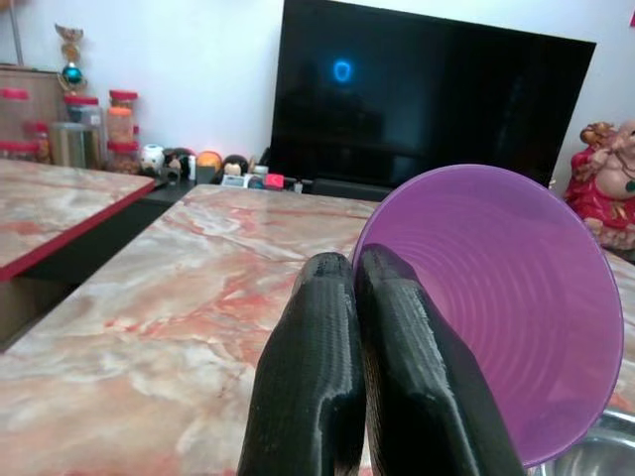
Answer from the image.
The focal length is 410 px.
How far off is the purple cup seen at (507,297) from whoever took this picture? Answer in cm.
13.4 cm
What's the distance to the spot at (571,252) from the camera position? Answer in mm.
113 mm
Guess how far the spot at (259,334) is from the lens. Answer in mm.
409 mm
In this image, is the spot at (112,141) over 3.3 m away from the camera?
no
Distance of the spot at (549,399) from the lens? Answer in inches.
4.2 in
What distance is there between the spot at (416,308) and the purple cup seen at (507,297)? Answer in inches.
3.2 in
